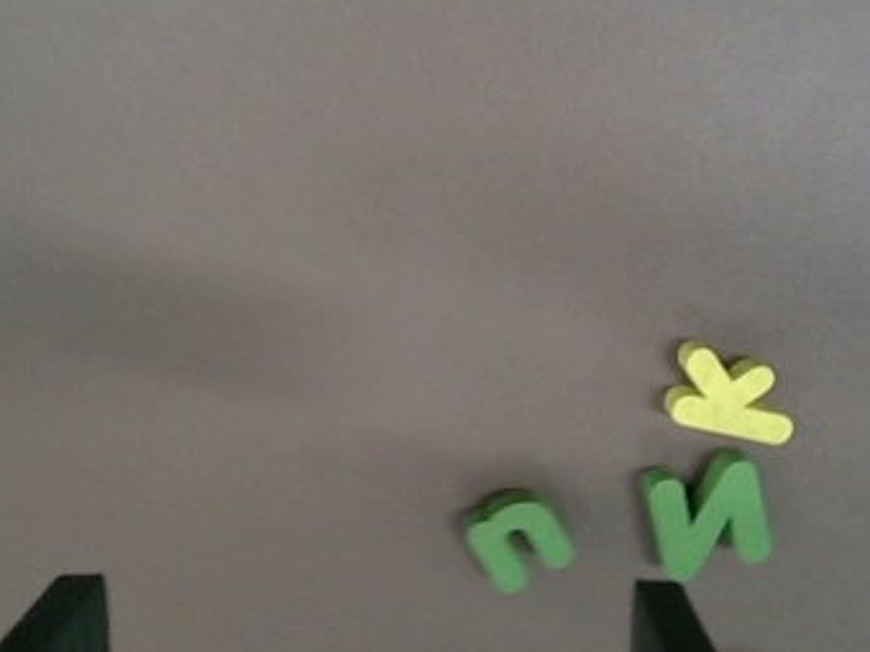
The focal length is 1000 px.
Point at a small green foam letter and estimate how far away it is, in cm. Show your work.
Location: (515, 515)
Edge pixels: (477, 558), (556, 516)
Size in the image = √((556 - 477)² + (558 - 516)²) = 89 px
True size ≈ 2.5 cm
Depth = focal length × true size / size in the image = 1000 × 2.5 / 89 = 28.1 cm
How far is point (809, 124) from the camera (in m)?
0.253
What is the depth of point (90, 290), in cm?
25.6
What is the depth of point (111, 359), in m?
0.261
